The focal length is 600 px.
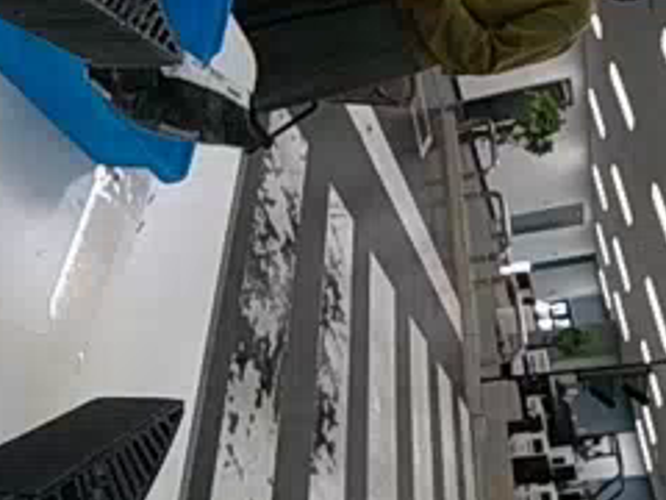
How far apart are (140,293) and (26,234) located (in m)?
0.133

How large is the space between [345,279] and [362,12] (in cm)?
209.3

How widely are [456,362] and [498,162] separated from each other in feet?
10.424

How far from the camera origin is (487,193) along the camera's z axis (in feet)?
26.423

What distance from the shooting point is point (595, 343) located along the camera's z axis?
7.680 metres

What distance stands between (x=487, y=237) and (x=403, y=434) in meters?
4.563

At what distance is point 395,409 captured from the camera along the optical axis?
3937 mm

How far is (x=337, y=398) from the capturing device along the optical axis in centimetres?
305.9

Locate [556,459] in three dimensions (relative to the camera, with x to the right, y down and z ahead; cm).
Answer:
(351.2, 329.5, 921.6)

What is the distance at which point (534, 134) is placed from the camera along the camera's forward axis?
788.9cm

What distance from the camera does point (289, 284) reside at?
9.124 feet

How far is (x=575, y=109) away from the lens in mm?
7700

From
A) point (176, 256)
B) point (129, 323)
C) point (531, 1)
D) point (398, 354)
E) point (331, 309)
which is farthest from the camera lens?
point (398, 354)

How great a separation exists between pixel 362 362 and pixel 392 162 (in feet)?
7.368

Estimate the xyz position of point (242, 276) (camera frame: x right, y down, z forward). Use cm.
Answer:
(-34.0, 10.0, 239.3)

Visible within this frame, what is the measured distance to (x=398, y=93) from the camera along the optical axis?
228.9 cm

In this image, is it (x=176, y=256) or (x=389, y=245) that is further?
(x=389, y=245)

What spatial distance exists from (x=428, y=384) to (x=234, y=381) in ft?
10.039

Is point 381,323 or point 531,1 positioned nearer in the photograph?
point 531,1

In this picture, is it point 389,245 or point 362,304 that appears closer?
point 362,304

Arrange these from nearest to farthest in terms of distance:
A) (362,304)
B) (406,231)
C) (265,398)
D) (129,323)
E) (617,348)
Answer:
(129,323)
(265,398)
(362,304)
(406,231)
(617,348)

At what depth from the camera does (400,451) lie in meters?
3.918

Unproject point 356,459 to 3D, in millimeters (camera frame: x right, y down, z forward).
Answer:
(131, 1083, 3158)
